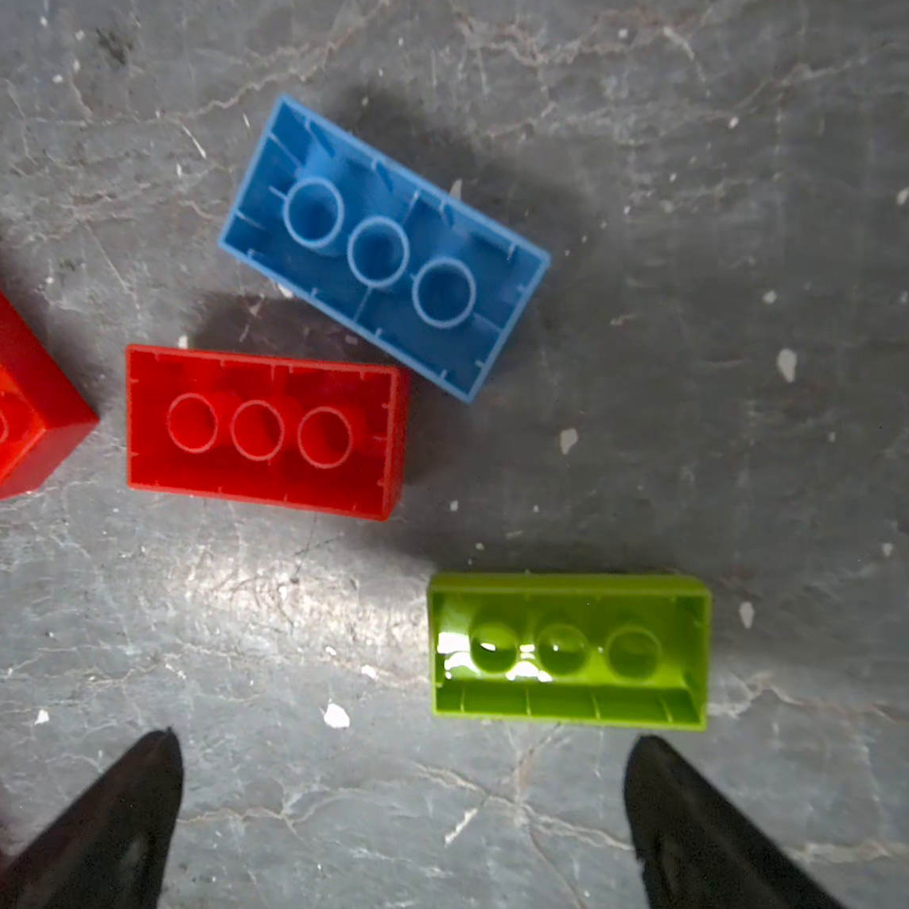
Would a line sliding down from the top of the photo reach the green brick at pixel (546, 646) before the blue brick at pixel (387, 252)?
No
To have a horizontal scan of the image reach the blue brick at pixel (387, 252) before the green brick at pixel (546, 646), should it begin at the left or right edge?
Left
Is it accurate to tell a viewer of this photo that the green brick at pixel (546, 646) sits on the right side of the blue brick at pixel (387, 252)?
Yes
